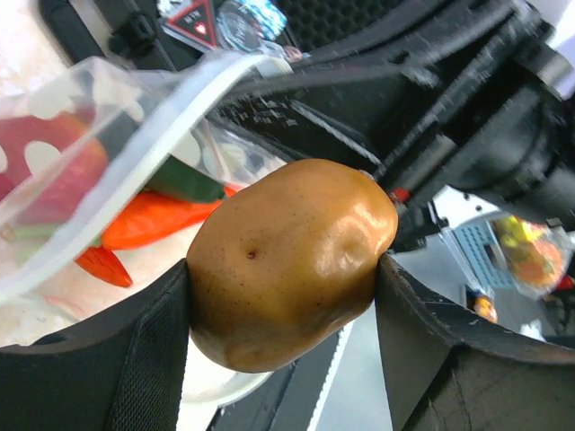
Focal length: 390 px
camera to point 544,178 distance pls
Answer in m. Digits only.
=> 0.190
What's the camera's distance to point 296,46, in m? Digits only.
=> 0.514
Along the viewing direction, how far away is point 460,39, in m? Digits only.
=> 0.142
